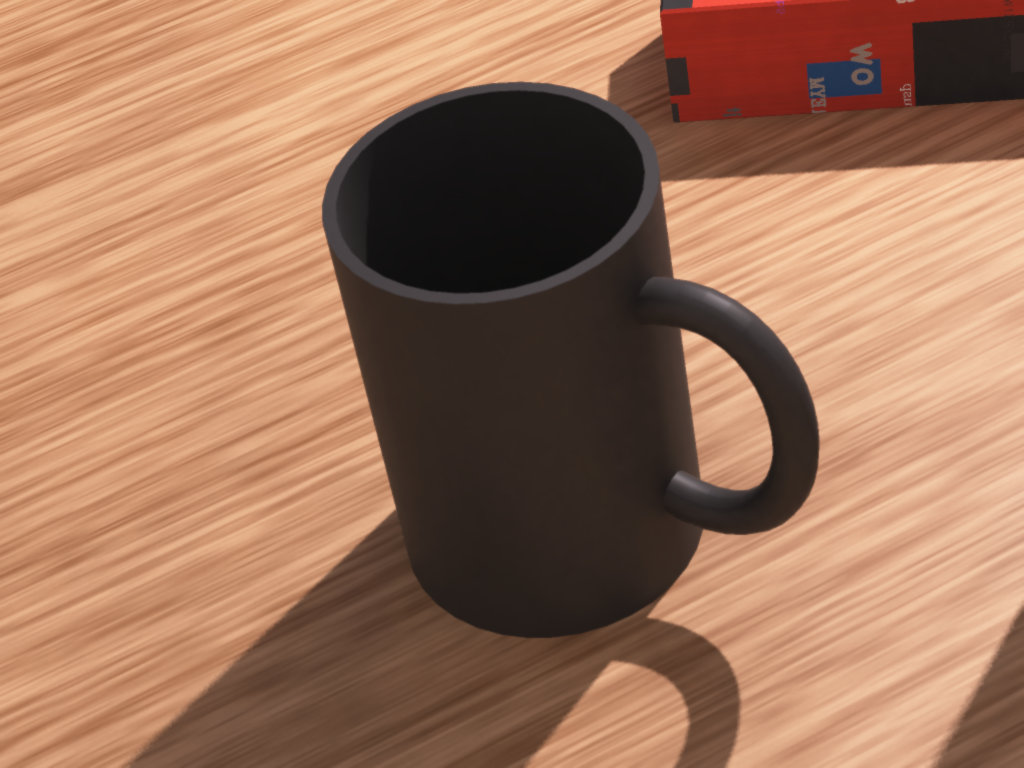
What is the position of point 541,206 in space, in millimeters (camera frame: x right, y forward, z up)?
(7, 568, 40)

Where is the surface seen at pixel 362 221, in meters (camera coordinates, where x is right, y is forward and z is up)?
(-0.032, 0.545, 0.035)

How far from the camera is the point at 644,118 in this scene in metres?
0.698

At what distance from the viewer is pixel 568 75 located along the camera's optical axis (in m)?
0.717

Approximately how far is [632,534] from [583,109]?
0.307ft

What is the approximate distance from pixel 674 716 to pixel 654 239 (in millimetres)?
107

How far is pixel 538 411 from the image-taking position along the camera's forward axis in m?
0.520

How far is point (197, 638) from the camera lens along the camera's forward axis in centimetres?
58.4

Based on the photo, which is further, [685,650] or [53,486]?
[53,486]

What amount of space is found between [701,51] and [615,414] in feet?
0.583

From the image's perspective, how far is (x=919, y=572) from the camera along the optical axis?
1.861 feet

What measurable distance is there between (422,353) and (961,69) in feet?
0.742

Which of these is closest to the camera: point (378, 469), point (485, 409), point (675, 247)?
point (485, 409)

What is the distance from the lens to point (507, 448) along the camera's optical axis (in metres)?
0.527

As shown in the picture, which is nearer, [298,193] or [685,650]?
[685,650]

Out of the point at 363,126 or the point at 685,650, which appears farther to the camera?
the point at 363,126

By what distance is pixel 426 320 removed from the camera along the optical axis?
50.5 centimetres

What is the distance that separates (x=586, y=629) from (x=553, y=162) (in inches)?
4.13

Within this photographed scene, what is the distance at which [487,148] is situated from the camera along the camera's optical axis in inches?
21.93

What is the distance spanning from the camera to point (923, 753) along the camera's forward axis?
532 millimetres

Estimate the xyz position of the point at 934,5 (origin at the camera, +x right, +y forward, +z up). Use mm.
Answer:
(111, 660, 99)

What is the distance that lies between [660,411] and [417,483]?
2.17 inches

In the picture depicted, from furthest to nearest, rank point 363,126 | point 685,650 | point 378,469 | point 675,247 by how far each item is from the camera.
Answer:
point 363,126
point 675,247
point 378,469
point 685,650
